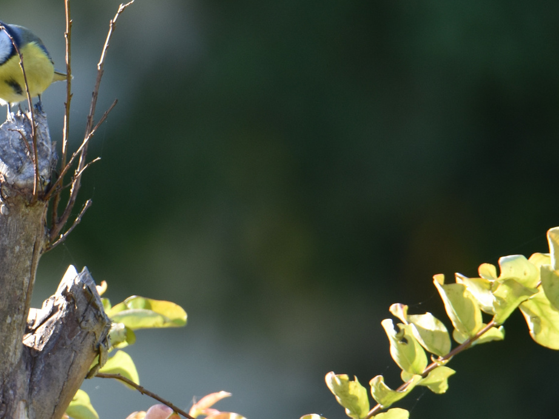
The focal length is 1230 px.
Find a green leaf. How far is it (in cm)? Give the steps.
Pixel: (147, 314)
Opposite edges: (106, 311), (187, 316)
Size in the image = sqrt((187 - 106)^2 + (316 - 311)^2) = 81 px
Physical size ≈ 4.7 cm
Depth = focal length * physical size / size in the image = 1230 * 4.7 / 81 = 71.4 cm
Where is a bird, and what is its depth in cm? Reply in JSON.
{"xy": [8, 62], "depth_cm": 90.4}
